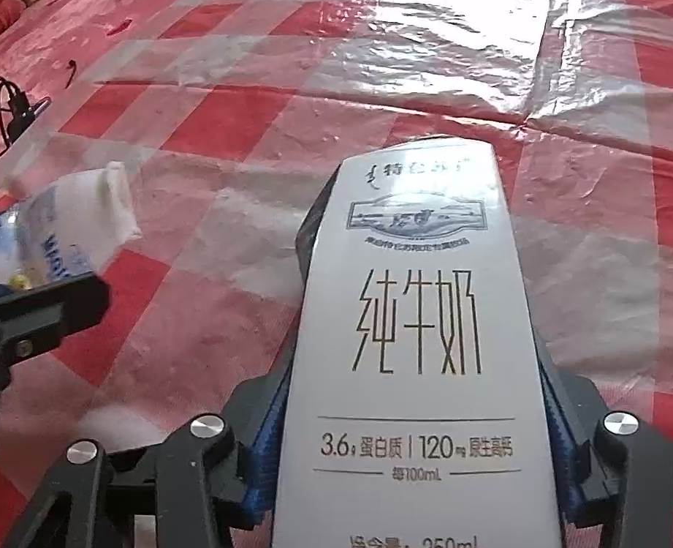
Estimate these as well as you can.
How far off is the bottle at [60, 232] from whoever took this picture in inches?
5 inches.
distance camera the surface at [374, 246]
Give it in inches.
5 inches.
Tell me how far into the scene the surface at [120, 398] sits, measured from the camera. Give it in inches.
6 inches.
